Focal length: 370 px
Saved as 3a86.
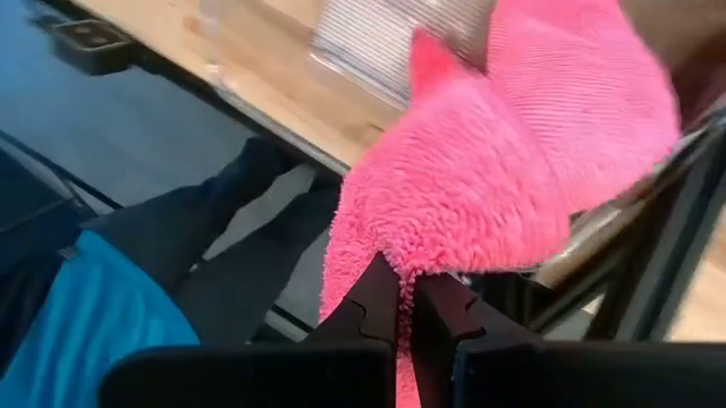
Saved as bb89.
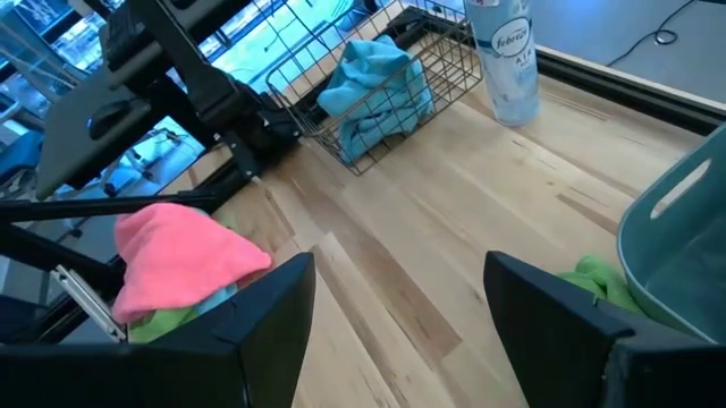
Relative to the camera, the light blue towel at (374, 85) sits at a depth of 19.7 inches.
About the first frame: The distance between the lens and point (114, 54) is 13.5 inches.
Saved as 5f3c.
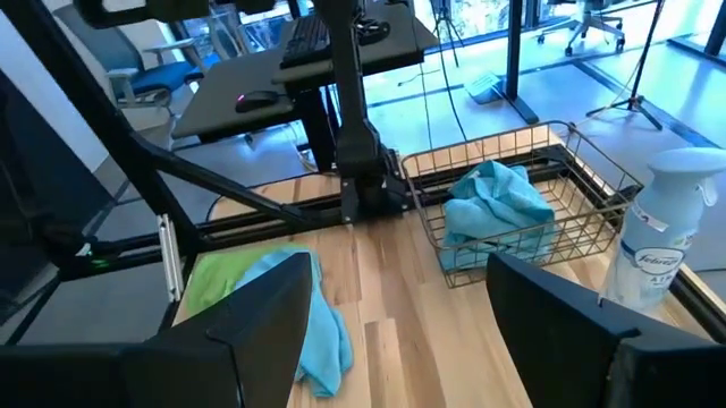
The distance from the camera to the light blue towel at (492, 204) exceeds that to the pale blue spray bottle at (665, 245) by 6.9 inches.
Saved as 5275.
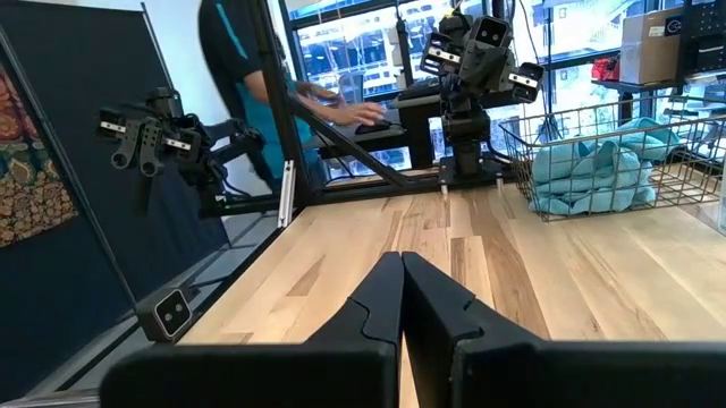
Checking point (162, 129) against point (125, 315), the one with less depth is point (162, 129).
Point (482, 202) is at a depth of 25.8 inches.
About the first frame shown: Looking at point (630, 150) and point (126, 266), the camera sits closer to point (630, 150).
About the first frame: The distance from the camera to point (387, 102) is 11.9 inches.
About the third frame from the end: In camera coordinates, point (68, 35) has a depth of 107.6 inches.
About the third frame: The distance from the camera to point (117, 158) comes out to 22.2 inches.
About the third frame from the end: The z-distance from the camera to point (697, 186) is 11.0 inches.
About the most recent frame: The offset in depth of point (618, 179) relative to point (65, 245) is -53.3 inches.
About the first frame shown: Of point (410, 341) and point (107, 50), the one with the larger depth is point (107, 50).
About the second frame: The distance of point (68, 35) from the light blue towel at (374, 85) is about 132.7 inches.
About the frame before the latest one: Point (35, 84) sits 95.9 inches from the camera.
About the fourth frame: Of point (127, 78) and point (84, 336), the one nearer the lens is point (84, 336).
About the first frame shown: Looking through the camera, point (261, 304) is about 30.7 inches away.
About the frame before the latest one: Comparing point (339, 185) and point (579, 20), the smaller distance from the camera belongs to point (339, 185).
